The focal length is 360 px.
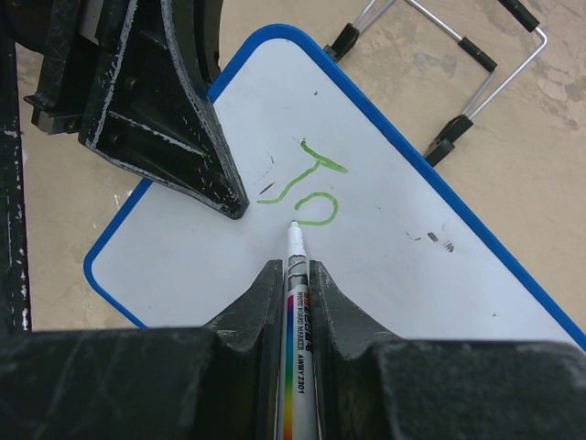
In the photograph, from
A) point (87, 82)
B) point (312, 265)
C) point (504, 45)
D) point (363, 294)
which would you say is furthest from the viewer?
point (504, 45)

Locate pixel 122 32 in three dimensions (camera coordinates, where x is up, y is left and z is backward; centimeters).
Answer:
(8.0, 7.4, -14.7)

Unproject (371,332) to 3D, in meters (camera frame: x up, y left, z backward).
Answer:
(-0.024, -0.016, -0.081)

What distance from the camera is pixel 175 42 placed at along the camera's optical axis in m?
0.15

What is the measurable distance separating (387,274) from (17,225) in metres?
0.32

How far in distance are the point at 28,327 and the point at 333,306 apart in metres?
0.31

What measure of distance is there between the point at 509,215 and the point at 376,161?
0.944ft

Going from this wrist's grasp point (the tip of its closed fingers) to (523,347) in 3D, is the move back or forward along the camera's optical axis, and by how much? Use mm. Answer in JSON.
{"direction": "back", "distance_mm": 114}

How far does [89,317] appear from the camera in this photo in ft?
1.00

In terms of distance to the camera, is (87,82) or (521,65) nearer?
(87,82)

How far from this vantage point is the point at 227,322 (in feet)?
0.27

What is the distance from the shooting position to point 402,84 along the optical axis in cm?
40.4

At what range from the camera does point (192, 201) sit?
20.1 cm

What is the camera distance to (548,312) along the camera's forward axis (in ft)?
0.60

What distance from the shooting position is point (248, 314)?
88 millimetres

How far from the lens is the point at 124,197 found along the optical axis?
331 mm

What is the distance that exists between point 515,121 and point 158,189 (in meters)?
0.41

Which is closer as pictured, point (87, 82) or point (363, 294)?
point (87, 82)

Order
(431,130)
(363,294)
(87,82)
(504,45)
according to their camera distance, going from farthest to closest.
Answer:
(504,45)
(431,130)
(363,294)
(87,82)

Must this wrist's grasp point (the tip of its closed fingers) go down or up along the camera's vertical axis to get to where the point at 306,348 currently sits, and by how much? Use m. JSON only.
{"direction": "down", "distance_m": 0.019}

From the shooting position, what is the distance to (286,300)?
4.99 inches

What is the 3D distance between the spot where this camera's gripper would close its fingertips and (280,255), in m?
0.05

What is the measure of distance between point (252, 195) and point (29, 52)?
0.32m

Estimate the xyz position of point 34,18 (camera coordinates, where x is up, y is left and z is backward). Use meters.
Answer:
(0.086, 0.111, -0.149)

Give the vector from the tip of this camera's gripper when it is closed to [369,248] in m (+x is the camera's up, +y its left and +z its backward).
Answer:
(0.006, -0.038, -0.040)

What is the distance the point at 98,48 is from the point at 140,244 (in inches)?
4.17

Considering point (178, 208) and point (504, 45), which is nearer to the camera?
point (178, 208)
